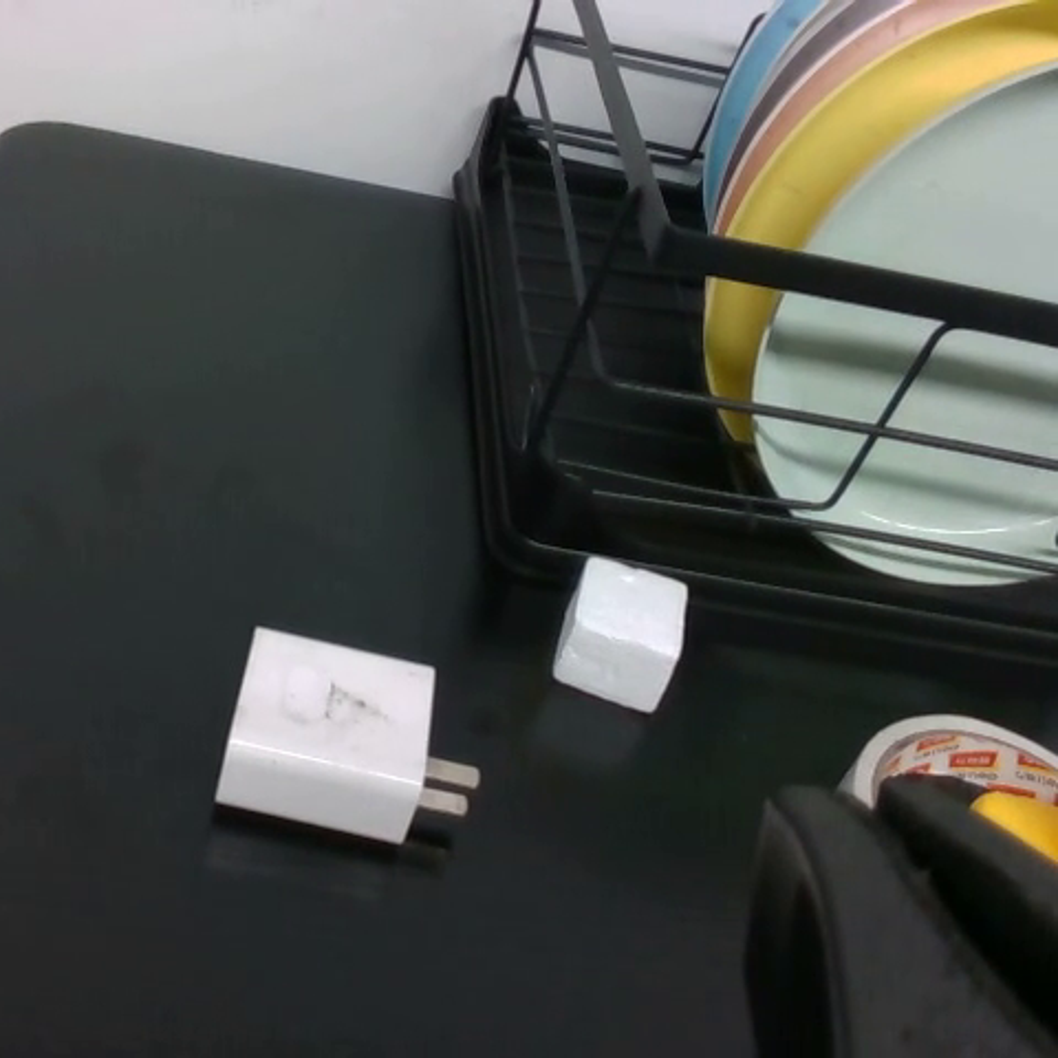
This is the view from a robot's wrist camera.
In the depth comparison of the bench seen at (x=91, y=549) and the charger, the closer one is the charger.
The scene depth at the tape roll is 42 centimeters.
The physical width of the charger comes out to 7 centimeters.
